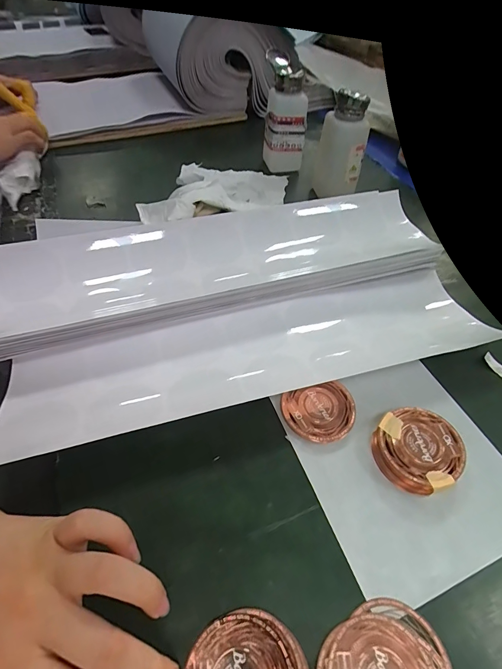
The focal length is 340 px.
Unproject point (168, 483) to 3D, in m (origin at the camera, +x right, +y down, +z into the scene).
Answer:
(-0.060, 0.108, 0.243)

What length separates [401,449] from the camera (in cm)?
24.8

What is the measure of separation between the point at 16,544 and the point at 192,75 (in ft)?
2.422

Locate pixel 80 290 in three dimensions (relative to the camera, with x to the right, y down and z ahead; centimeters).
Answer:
(-16.5, -4.2, 32.4)

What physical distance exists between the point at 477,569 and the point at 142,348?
306mm

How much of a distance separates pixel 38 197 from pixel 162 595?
52.2cm

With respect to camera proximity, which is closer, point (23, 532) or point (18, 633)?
point (18, 633)

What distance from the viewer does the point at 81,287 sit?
32.4cm

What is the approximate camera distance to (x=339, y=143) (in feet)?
1.428

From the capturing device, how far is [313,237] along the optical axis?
38.6cm

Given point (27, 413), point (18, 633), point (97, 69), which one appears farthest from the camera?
point (97, 69)

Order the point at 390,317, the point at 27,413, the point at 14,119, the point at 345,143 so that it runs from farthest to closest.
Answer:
the point at 14,119 → the point at 345,143 → the point at 390,317 → the point at 27,413

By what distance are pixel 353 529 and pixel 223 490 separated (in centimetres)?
9.5

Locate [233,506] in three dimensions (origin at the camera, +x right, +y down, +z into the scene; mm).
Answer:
(-12, 122, 239)

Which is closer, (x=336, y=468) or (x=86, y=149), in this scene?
(x=336, y=468)

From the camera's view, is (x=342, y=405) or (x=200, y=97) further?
(x=200, y=97)

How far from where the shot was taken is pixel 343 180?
0.465m

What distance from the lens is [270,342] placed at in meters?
0.325

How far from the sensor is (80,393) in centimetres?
28.3

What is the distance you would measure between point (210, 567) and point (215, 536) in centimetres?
1.8

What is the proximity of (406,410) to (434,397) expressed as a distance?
0.050m

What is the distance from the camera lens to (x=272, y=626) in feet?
0.653

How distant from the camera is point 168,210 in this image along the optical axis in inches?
15.05
